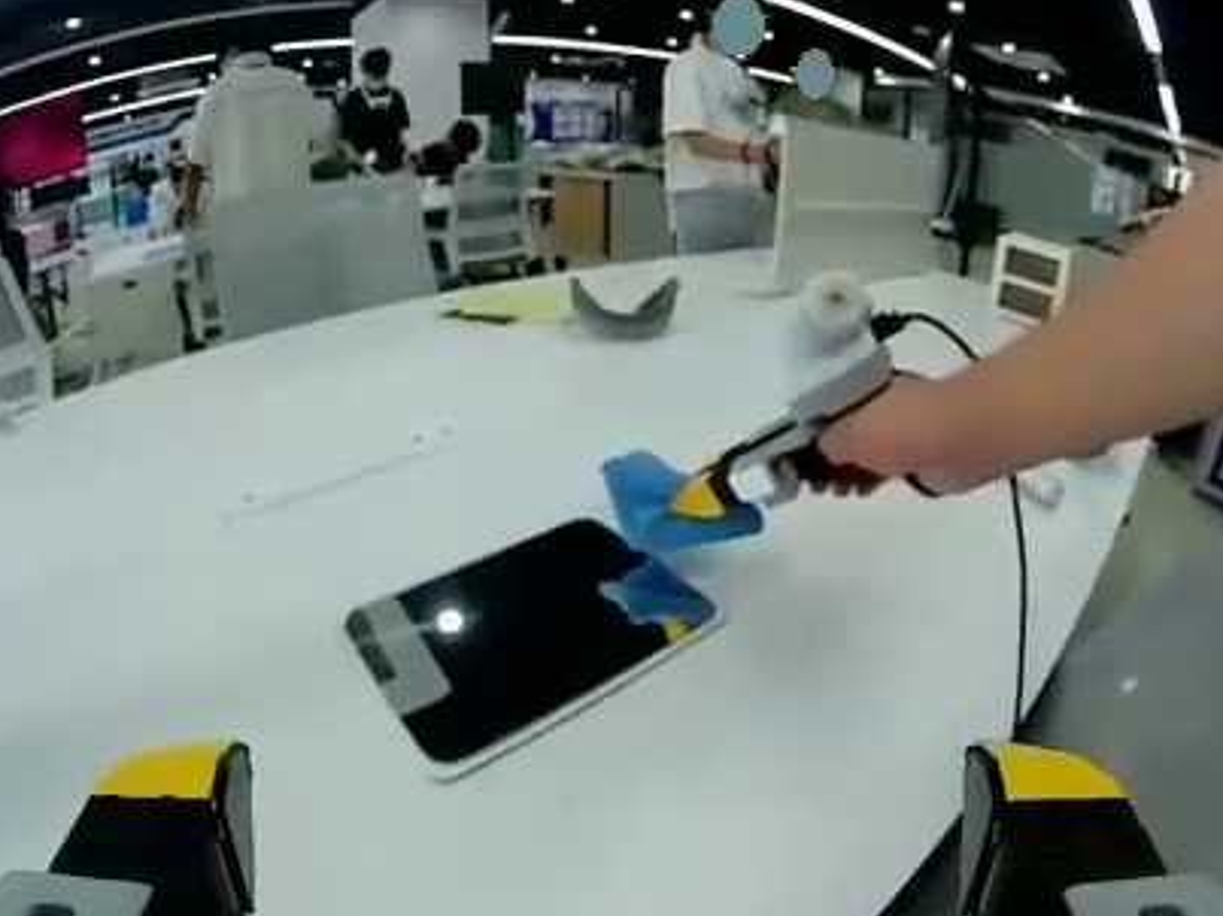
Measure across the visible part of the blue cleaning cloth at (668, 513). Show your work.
Physical size ≈ 10.0 cm
Endpoints: (606, 481), (724, 542)
Apparent size = √((724 − 606)² + (542 − 481)²) = 133 px
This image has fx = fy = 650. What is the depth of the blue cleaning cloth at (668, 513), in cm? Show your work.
Depth = focal length × physical size / apparent size = 650 × 10.0 / 133 = 48.9 cm
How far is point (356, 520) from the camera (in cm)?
55.3
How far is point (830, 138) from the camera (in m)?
1.164
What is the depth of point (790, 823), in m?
0.305
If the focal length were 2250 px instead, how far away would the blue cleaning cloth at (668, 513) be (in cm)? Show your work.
Depth = focal length × physical size / apparent size = 2250 × 10.0 / 133 = 169.2 cm
